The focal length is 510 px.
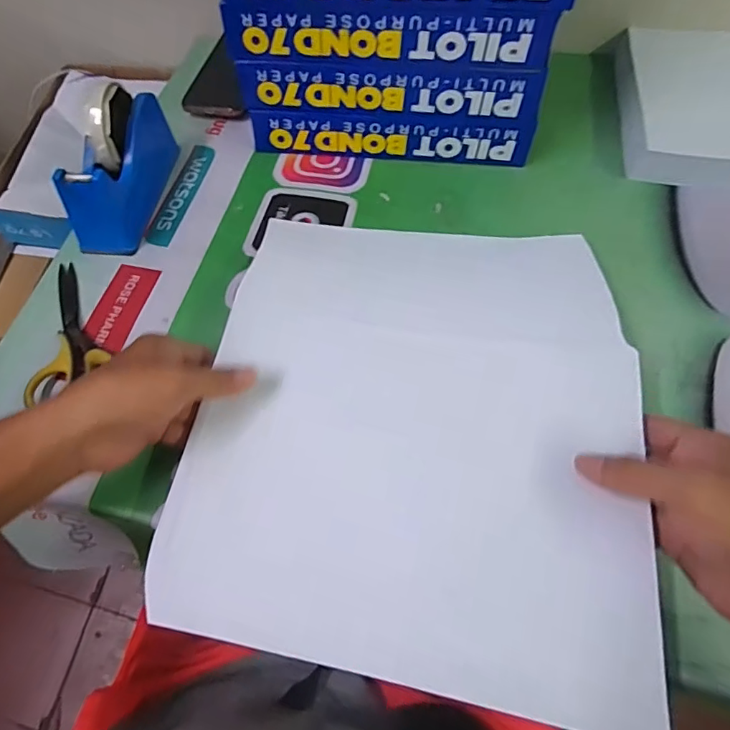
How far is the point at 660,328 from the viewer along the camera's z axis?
43.8 cm

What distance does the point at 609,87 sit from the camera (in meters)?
0.592

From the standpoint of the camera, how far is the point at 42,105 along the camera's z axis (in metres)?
0.650

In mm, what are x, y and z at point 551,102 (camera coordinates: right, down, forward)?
(199, -293, 578)

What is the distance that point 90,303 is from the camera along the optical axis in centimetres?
42.3

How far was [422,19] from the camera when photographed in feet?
1.307

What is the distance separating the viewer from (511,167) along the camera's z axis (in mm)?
517

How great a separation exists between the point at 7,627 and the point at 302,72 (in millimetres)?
1032

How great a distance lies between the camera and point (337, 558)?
0.337 metres

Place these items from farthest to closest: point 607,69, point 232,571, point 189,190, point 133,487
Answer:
point 607,69 → point 189,190 → point 133,487 → point 232,571

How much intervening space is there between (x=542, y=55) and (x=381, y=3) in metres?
0.137

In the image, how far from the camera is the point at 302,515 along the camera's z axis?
342mm

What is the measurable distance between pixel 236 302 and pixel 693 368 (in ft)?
1.135

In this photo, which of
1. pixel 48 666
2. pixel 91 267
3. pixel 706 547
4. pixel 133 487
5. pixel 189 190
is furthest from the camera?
pixel 48 666

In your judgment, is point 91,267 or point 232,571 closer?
point 232,571

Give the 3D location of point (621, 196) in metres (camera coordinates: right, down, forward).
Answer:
(0.228, -0.159, 0.498)

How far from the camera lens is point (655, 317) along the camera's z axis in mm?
442

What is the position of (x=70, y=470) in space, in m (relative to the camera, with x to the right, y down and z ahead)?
(-0.178, 0.063, 0.283)

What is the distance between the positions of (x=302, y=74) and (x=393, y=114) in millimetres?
95

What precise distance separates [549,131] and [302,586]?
1.644 ft

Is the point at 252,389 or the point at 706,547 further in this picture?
the point at 252,389

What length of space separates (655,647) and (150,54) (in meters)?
1.384

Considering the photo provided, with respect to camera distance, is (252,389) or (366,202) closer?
(252,389)
